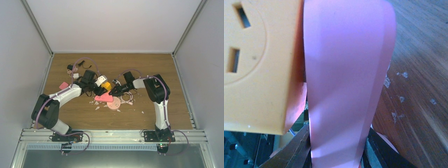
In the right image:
(1) Along the gripper frame's vertical axis, how far is the yellow cube at 259,63 from where the gripper points? I need it in mm.
Solution: up 59
(2) How far is it from the fingertips to the socket at 262,77? I need it in mm. Number only.
Solution: 67
(3) How far left or right of the fingertips is the yellow cube at 259,63? I need it in mm.
Solution: left 25
